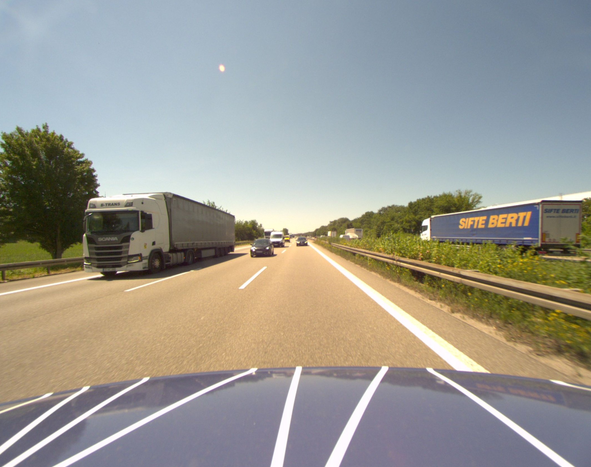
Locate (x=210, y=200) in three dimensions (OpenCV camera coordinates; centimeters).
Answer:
(-1687, -650, 5101)

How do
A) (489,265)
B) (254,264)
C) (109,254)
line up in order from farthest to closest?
1. (254,264)
2. (109,254)
3. (489,265)

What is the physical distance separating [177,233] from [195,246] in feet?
8.13

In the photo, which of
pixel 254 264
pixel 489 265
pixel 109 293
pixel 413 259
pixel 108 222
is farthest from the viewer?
pixel 254 264

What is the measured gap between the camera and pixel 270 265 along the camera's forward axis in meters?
15.1

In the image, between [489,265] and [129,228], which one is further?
[129,228]

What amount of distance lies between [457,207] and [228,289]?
71.0 m

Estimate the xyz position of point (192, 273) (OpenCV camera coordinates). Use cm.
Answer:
(-504, 196, 1251)

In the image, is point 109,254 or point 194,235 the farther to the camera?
point 194,235

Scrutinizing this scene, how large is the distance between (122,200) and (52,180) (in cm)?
1087

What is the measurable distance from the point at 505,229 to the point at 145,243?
78.1 feet

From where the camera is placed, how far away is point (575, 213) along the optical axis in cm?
1411

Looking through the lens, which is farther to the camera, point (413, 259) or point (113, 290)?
point (113, 290)

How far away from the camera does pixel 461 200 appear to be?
63.9m

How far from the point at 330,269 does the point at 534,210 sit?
15128 mm

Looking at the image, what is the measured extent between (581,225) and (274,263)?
17705 mm

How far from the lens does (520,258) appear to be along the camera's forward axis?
558 centimetres

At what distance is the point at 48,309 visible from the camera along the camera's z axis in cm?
654

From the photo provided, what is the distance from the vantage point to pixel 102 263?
10.9 metres

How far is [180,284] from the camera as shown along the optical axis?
9.41 m

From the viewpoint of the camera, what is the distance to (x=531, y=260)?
16.9 feet

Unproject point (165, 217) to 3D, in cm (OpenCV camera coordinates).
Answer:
(-664, -83, 1308)

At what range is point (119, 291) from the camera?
339 inches
